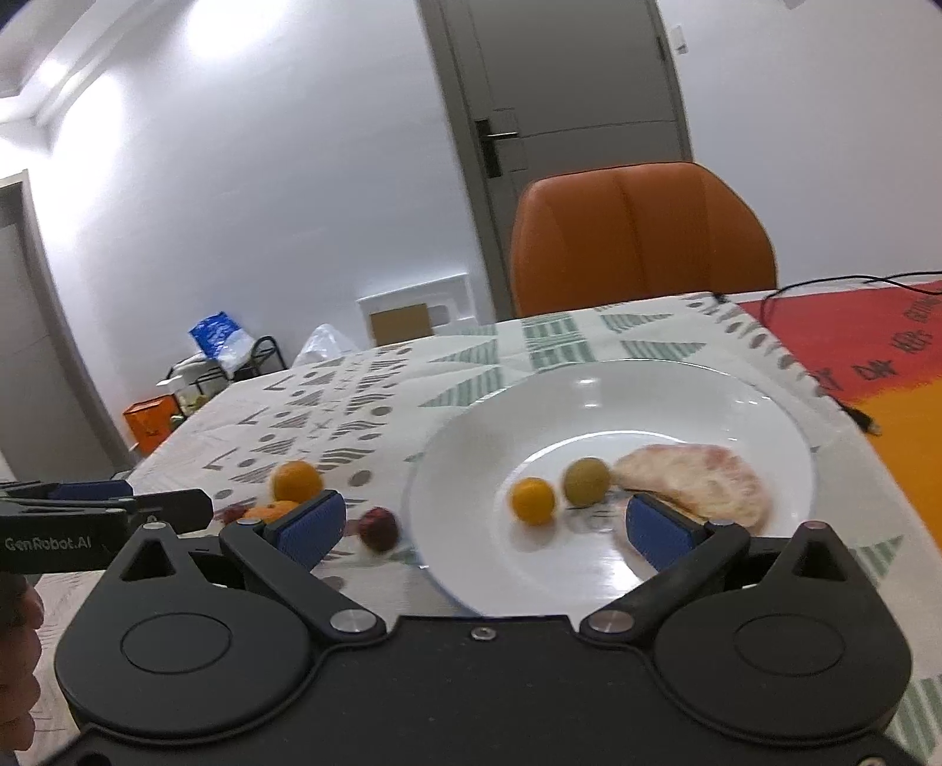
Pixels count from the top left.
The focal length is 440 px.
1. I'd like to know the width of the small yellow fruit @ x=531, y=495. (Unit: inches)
0.9 in
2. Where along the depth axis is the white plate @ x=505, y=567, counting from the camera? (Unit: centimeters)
19.9 cm
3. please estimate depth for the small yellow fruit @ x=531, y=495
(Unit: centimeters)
21.8 cm
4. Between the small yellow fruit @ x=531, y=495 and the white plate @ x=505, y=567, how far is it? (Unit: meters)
0.039 m
